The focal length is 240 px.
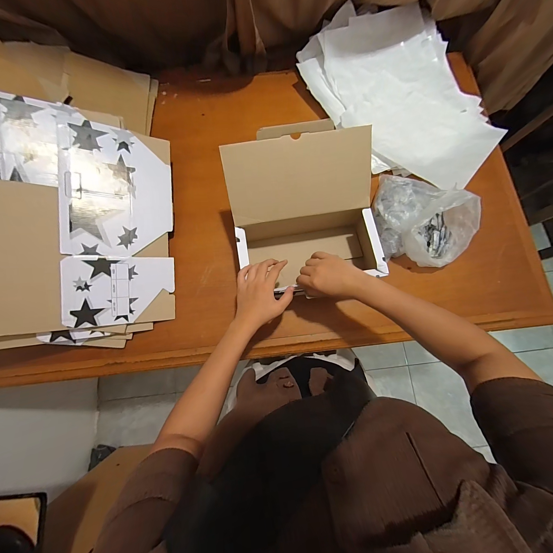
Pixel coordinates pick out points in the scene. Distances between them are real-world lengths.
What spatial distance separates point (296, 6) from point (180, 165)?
1.551 ft

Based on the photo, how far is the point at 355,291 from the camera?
1.271ft

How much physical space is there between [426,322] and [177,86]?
86.1 centimetres

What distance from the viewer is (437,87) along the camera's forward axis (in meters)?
0.616

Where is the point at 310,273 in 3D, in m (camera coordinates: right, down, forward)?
(0.061, -0.006, 0.423)

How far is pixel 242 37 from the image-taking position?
0.586m

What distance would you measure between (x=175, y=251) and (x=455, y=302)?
0.670 m

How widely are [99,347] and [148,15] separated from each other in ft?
2.731

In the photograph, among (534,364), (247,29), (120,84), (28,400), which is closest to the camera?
(247,29)

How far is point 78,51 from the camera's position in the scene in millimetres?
621

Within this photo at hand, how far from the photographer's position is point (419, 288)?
1.829 ft

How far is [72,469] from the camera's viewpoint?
3.243ft

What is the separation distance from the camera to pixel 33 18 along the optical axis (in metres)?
0.537

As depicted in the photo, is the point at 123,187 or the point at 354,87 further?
the point at 354,87

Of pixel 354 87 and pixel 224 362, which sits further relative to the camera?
pixel 354 87

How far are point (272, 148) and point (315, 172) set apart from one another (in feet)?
0.315

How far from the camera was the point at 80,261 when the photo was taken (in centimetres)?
46.5

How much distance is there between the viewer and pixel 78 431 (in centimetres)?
103.6

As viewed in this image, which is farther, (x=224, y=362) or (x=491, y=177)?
(x=491, y=177)

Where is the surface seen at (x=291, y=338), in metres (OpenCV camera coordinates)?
(0.033, 0.141, 0.531)

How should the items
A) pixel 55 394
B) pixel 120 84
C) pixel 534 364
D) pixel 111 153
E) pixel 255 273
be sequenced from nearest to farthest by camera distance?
pixel 255 273, pixel 111 153, pixel 120 84, pixel 55 394, pixel 534 364

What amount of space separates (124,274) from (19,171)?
25.0 centimetres

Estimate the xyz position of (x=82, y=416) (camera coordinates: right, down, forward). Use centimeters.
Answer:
(-87.6, 63.2, 106.4)
